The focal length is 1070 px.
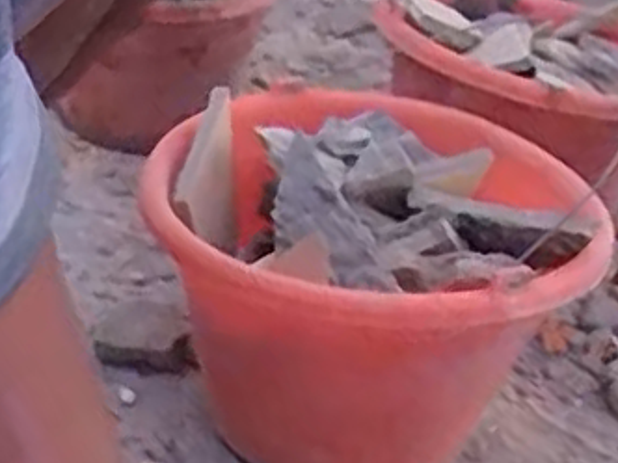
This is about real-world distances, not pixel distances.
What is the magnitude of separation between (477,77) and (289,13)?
17.17 inches

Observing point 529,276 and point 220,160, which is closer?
point 529,276

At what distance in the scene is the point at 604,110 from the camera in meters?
0.640

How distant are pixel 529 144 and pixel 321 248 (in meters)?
0.188

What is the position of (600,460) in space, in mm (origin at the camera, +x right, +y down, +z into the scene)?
(180, 142, 672)

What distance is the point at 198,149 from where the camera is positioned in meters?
0.591

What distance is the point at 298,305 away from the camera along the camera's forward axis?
1.633 feet

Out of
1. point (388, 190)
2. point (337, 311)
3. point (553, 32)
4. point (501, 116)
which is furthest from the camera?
point (553, 32)

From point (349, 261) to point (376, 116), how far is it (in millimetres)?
134

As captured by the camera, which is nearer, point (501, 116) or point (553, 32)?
point (501, 116)

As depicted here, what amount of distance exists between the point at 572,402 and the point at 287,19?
52.4cm

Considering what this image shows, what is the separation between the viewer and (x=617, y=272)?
802mm

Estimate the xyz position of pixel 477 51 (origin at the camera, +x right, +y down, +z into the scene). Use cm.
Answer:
(11.1, -11.9, 71.8)

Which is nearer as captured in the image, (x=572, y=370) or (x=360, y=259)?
(x=360, y=259)

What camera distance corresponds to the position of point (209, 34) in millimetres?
820

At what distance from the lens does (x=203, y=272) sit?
1.695ft

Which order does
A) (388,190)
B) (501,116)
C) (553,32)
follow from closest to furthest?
(388,190), (501,116), (553,32)

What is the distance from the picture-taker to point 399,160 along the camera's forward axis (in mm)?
597

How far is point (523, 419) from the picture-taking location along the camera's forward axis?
698 millimetres

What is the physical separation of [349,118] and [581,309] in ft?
0.870

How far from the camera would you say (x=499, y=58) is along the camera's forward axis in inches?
27.55

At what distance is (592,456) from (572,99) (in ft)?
0.724

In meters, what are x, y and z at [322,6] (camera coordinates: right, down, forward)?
(0.014, -0.227, 1.089)
